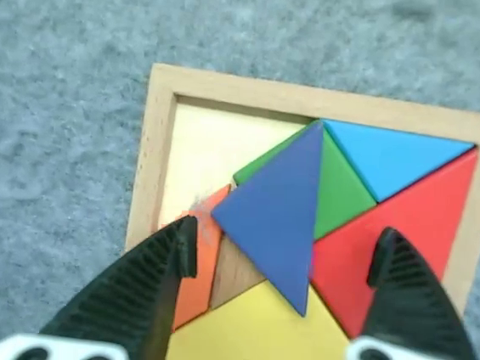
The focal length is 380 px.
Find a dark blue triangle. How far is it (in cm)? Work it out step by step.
Pixel: (279, 208)
Endpoints: (213, 209), (315, 220)
Apparent span = √((315 - 213)² + (220 - 209)²) = 103 px
Actual span ≈ 3.3 cm
Depth = focal length × actual span / apparent span = 380 × 3.3 / 103 = 12.2 cm
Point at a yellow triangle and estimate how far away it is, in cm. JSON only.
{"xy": [254, 329], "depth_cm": 13.8}
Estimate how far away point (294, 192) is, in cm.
12.3
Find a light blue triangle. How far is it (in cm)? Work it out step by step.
Pixel: (390, 160)
Endpoints: (387, 197), (398, 131)
Apparent span = √((398 - 387)² + (197 - 131)²) = 67 px
Actual span ≈ 2.2 cm
Depth = focal length × actual span / apparent span = 380 × 2.2 / 67 = 12.5 cm
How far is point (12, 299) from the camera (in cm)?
16.3
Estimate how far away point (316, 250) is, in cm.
13.1
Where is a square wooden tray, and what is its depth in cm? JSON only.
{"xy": [166, 92], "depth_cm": 13.4}
